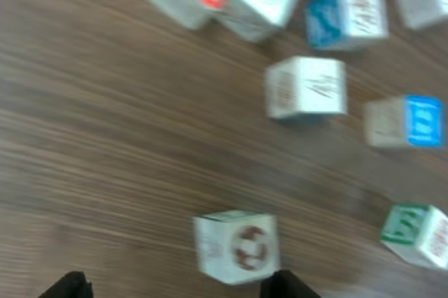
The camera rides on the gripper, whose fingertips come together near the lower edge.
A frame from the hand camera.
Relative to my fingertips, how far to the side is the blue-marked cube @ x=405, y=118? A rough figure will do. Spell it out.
one hundred thirty-six millimetres right

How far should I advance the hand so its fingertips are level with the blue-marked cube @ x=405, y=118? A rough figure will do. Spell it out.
one hundred fifty-five millimetres

